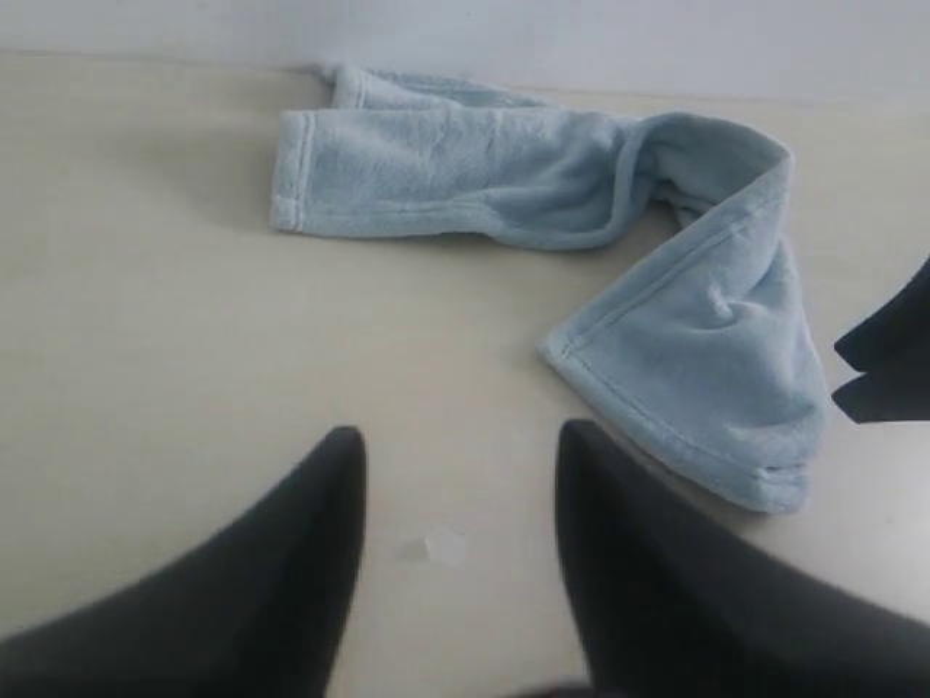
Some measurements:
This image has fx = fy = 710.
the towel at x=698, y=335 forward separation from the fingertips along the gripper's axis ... 30.9 cm.
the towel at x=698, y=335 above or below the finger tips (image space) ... Above.
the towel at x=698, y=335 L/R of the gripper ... Right.
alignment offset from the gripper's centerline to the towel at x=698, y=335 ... Right 14.3 cm / down 9.4 cm.
